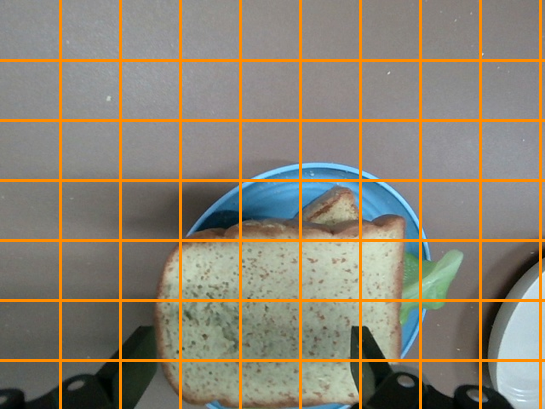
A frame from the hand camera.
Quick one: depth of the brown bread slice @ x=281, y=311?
Around 183 millimetres
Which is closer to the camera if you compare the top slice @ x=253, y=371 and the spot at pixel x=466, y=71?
The top slice @ x=253, y=371
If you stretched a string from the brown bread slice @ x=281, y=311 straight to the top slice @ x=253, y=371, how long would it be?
Around 40 millimetres
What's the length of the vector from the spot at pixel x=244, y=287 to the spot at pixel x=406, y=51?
Around 202 millimetres
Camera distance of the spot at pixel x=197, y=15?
Around 197 millimetres
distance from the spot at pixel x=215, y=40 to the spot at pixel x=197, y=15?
Around 17 millimetres
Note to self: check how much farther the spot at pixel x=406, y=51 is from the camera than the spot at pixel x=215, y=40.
Around 35 millimetres
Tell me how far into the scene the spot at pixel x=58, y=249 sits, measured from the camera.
Around 204 millimetres
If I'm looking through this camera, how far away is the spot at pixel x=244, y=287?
Around 181 millimetres
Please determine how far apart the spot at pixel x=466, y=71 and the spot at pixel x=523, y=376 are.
Around 323 millimetres
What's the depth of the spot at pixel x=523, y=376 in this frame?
Around 350 millimetres
